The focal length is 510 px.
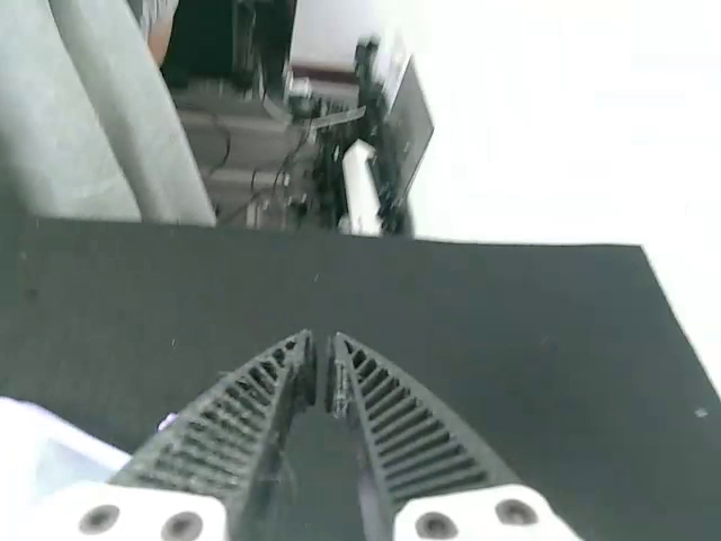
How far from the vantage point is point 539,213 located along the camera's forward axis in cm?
69.7

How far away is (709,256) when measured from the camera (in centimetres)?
46.5

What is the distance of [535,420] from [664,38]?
1.310 feet

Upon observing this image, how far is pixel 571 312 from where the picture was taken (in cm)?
46.0

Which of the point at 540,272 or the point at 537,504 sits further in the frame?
the point at 540,272

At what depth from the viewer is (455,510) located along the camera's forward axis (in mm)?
74

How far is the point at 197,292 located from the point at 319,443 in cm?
15.4

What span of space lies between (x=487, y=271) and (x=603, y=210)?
211 millimetres

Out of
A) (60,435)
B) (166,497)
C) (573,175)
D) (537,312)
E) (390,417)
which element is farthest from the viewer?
(573,175)

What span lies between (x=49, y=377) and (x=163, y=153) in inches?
14.71

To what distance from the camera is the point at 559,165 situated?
0.659 metres

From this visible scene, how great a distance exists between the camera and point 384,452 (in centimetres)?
9.1

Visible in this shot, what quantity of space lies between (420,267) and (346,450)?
0.173 m

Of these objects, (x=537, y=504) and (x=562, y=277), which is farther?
(x=562, y=277)

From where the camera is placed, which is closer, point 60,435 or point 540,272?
point 60,435

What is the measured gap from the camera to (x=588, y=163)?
0.609 meters

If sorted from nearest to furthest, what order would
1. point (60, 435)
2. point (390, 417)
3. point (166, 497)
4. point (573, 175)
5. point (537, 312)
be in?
point (166, 497), point (390, 417), point (60, 435), point (537, 312), point (573, 175)

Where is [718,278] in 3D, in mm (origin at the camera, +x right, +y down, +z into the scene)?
(325, 14, 457)

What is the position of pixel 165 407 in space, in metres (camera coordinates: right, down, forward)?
(-0.134, 0.102, 0.362)

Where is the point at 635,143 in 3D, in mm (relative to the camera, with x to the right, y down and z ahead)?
(298, -127, 543)

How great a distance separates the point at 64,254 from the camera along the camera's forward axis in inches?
16.38

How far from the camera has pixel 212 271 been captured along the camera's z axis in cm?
42.7

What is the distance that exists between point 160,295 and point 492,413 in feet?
0.907
